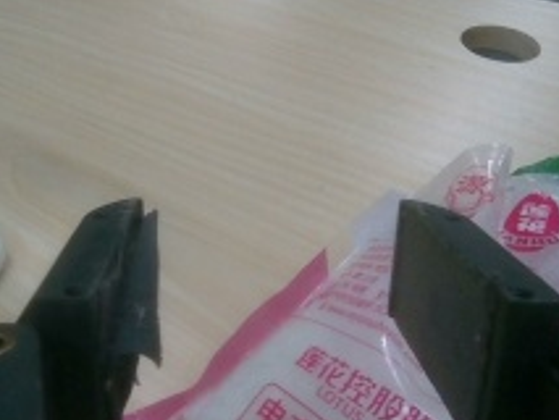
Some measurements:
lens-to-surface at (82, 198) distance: 0.272 meters
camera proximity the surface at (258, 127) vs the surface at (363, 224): the surface at (363, 224)
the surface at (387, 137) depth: 0.317 meters
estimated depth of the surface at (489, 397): 0.076 meters
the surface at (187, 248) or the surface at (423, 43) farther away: the surface at (423, 43)
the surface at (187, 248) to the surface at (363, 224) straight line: 0.083 meters
